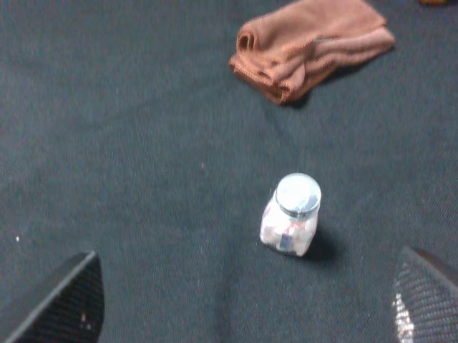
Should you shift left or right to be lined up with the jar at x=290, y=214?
right
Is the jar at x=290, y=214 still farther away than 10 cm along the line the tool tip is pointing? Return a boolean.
True
